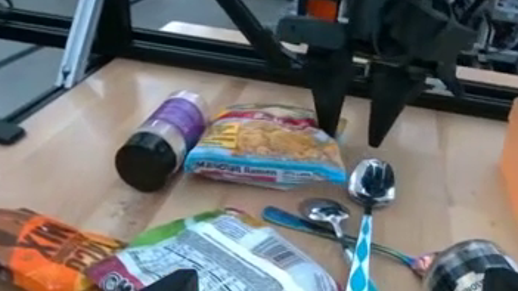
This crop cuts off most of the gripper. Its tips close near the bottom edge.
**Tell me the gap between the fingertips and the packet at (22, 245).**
about 25.8 cm

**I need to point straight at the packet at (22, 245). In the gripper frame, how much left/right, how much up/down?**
left by 17.9 cm, down by 7.2 cm

